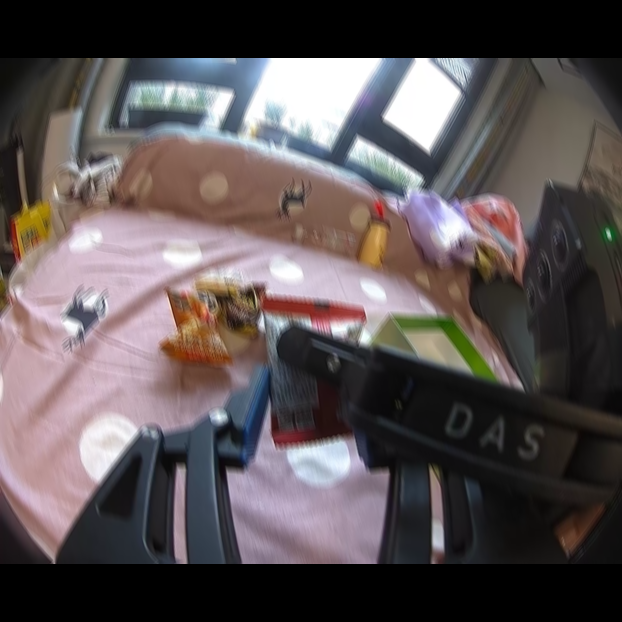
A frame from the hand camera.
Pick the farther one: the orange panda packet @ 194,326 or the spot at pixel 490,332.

The spot at pixel 490,332.

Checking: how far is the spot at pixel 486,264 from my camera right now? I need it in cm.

Approximately 72.4 cm.

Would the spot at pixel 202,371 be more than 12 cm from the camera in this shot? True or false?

True.

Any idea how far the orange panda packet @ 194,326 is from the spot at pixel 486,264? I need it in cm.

Approximately 95.6 cm.

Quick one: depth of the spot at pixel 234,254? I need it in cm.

Approximately 41.3 cm.

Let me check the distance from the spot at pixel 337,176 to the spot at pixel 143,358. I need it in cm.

Approximately 65.0 cm.

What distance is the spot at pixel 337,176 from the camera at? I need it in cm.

Approximately 61.0 cm.

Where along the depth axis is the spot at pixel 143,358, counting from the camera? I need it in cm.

Approximately 21.3 cm.

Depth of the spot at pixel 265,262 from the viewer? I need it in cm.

Approximately 44.1 cm.

